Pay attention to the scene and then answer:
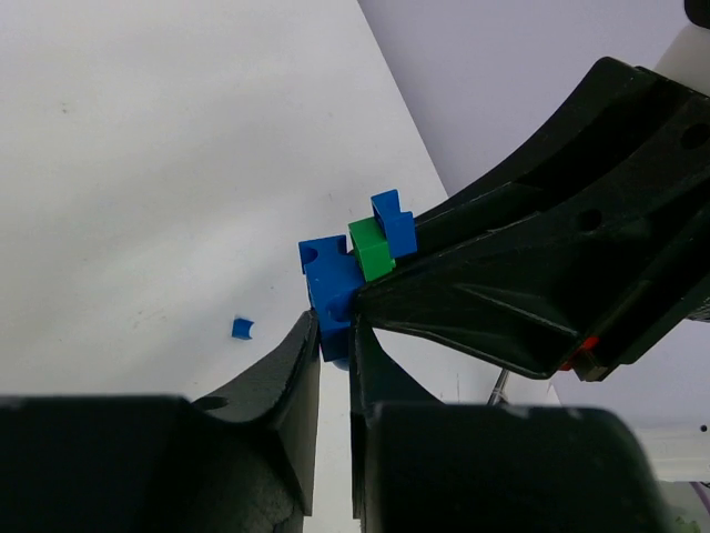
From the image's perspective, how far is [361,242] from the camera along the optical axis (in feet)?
0.456

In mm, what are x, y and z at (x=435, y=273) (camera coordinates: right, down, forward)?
(27, 1, 141)

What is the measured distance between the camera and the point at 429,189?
0.715 metres

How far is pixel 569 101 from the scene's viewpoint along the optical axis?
15.1 centimetres

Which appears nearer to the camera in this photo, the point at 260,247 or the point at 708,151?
the point at 708,151

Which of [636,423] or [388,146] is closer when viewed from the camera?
[388,146]

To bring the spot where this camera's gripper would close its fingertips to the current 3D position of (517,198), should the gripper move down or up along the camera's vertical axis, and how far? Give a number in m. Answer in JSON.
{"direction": "up", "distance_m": 0.042}

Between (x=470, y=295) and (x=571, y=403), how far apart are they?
33.95 inches

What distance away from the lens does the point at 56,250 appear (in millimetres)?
296

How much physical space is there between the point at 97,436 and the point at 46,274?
318 millimetres

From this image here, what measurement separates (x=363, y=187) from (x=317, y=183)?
8.5cm

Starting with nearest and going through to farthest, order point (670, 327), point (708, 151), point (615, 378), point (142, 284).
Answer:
point (708, 151), point (670, 327), point (142, 284), point (615, 378)

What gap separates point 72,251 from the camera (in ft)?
0.996

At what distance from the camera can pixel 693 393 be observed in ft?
2.403

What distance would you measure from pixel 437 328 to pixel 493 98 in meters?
0.630

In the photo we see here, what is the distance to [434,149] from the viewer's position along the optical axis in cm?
76.8

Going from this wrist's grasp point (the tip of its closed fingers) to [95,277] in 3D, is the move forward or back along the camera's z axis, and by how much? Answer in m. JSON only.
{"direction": "forward", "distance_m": 0.162}

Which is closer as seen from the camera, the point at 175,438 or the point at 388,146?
the point at 175,438

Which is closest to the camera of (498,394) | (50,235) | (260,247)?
(50,235)

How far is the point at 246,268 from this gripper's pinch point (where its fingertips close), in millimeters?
278

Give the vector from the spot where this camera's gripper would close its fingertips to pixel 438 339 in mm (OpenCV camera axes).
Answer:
(37, 8, 8)

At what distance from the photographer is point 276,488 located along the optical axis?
0.226 feet

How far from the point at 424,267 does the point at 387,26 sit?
2.310 feet

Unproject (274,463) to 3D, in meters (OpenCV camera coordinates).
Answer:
(-0.012, 0.030, 0.067)

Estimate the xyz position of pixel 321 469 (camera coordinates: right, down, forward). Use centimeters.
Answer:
(-3.1, 19.3, 41.7)

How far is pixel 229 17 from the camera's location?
1.547ft

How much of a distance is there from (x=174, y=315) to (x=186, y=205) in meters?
0.098
